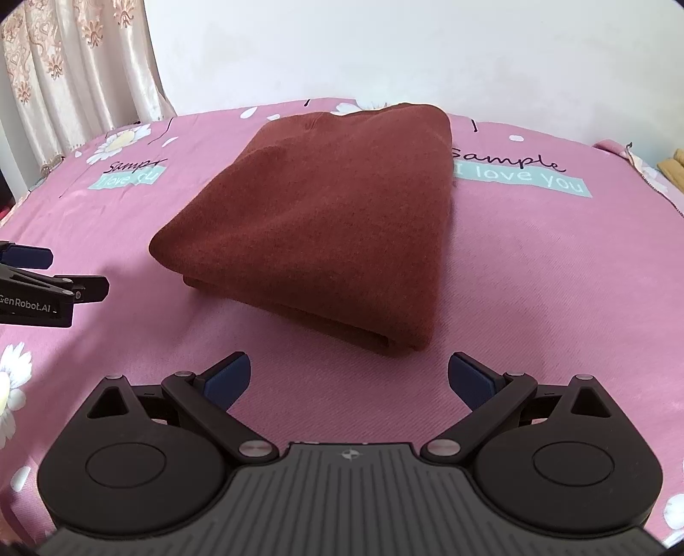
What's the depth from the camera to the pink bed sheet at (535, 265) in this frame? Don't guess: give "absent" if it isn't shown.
The estimated depth of the pink bed sheet at (535, 265) from the camera is 223 mm.
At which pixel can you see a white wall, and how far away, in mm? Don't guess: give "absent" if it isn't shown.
(385, 51), 435 mm
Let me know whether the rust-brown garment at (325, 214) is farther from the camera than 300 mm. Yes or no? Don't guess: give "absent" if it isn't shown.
No
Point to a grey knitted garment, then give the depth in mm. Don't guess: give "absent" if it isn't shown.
absent
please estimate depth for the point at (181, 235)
From the lens, the point at (181, 235) is about 187 mm away.
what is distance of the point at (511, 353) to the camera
The distance between the lens and the point at (511, 353) is 175 mm.
